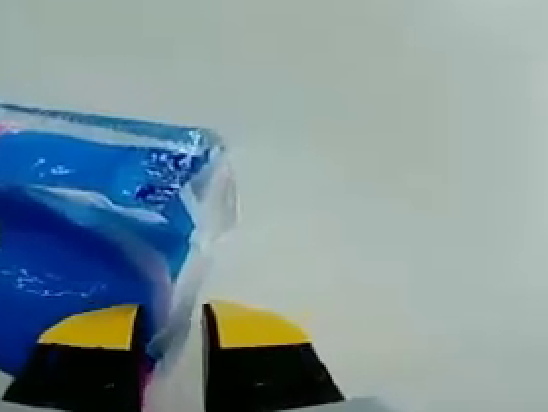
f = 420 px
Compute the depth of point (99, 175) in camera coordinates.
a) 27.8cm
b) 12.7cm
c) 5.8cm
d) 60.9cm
b

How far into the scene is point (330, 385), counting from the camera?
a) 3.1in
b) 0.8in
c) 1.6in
a

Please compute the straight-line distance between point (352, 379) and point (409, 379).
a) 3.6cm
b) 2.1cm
b

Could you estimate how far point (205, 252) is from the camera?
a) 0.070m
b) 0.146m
b

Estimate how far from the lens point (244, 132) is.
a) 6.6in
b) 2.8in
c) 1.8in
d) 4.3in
a

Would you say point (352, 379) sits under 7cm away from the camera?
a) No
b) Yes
a

